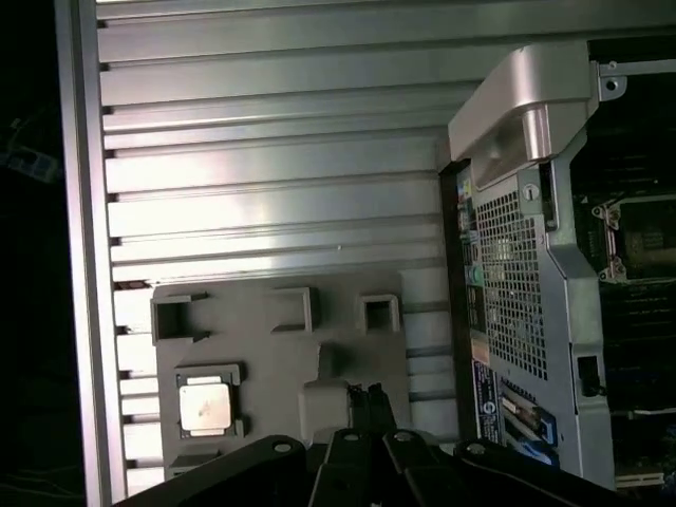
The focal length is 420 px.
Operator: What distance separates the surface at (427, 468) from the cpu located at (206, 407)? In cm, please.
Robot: 29.9 centimeters.
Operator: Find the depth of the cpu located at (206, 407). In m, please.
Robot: 0.350 meters.
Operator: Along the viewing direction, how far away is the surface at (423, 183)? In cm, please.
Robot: 37.5 centimeters.
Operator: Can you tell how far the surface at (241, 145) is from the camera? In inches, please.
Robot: 14.8 inches.
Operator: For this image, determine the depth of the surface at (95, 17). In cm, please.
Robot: 37.8 centimeters.
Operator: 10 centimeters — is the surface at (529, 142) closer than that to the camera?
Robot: No.
